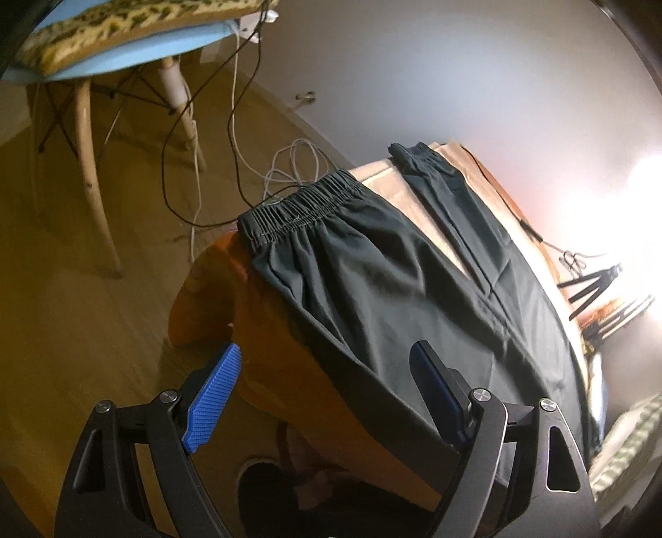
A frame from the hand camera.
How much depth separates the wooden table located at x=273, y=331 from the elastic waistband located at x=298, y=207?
The difference in camera distance, the elastic waistband located at x=298, y=207 minus the wooden table located at x=273, y=331, is 2.2 cm.
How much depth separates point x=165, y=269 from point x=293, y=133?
The difference in camera distance, point x=293, y=133 minus point x=165, y=269, is 31.2 cm.
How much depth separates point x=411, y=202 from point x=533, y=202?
The difference in camera distance, point x=533, y=202 minus point x=411, y=202, is 19.1 cm.
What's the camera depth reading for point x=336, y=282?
In this image, the depth of point x=336, y=282 is roughly 13.5 cm.
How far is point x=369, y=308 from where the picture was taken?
From the viewpoint of this photo, point x=369, y=308 is 13.7 cm away.
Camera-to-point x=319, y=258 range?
The photo places point x=319, y=258 at a depth of 13.9 cm.
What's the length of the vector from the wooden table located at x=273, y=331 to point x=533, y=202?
The estimated distance from point x=533, y=202 to the wooden table located at x=273, y=331 is 58.9 cm.
